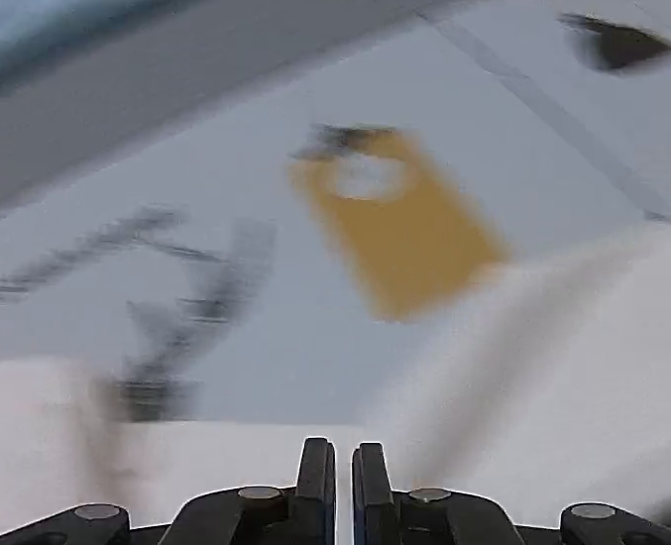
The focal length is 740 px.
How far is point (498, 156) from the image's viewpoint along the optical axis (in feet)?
1.115

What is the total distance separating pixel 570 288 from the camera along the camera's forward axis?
28.2cm

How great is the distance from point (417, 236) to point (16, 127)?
29.5 centimetres

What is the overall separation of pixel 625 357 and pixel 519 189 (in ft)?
0.321

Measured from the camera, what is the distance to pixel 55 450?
0.279 m

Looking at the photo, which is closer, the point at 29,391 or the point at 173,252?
the point at 29,391

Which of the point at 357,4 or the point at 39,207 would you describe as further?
the point at 357,4

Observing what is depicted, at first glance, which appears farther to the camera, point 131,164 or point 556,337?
point 131,164

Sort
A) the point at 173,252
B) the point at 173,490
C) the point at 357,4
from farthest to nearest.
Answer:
the point at 357,4, the point at 173,252, the point at 173,490

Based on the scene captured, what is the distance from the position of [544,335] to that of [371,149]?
13.8cm

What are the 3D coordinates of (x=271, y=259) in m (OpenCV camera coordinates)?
(-0.029, -0.006, 0.328)

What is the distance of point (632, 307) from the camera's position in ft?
0.884

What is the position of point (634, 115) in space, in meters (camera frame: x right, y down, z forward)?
(0.146, -0.077, 0.338)

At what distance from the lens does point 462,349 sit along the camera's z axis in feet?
0.905

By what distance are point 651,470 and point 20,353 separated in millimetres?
274

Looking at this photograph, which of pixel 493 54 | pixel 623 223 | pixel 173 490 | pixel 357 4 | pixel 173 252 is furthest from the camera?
pixel 357 4

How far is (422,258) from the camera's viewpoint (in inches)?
12.17

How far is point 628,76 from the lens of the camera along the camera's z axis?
0.357 m

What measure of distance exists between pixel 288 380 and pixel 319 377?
0.012 meters

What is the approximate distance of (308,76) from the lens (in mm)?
414

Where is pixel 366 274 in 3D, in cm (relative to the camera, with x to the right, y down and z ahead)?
(1.3, 0.1, 31.0)

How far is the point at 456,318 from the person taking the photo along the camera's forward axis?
0.937 ft

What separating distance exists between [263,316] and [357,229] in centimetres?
5.8
